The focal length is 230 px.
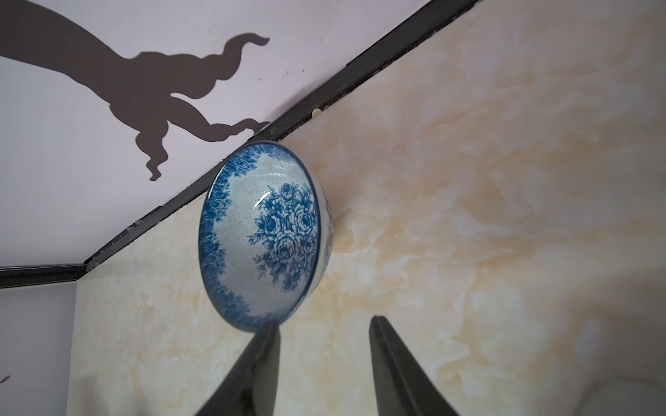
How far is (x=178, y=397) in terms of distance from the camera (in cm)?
26.5

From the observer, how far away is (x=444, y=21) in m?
0.164

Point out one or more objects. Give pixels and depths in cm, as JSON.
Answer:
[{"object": "bench", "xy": [469, 216], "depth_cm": 13.8}, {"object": "blue-and-white bowl", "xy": [259, 234], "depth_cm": 20.4}]

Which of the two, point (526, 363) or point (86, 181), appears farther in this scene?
point (86, 181)

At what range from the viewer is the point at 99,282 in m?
0.451

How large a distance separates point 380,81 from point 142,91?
22.0 cm

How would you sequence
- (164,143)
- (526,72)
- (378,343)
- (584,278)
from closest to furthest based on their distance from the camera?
(378,343)
(584,278)
(526,72)
(164,143)

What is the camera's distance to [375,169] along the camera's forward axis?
17.4 centimetres

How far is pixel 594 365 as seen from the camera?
0.104m

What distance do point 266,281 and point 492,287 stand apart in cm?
15.0

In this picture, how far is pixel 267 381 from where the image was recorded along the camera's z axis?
0.257 feet

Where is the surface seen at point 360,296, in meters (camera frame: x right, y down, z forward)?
(0.024, 0.062, 0.167)

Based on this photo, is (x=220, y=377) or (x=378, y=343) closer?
(x=378, y=343)

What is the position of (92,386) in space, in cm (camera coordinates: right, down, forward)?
(-40.0, 29.5, 39.9)

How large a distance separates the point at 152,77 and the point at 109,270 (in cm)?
39.5

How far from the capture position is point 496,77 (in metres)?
0.140

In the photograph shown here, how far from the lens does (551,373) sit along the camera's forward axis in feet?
0.364

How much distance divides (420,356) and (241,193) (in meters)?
0.168
